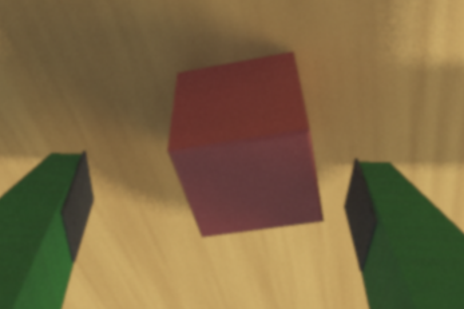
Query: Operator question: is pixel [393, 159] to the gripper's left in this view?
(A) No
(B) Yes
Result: (A)
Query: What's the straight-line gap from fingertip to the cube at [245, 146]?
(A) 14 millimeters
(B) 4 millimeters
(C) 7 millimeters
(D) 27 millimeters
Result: (D)
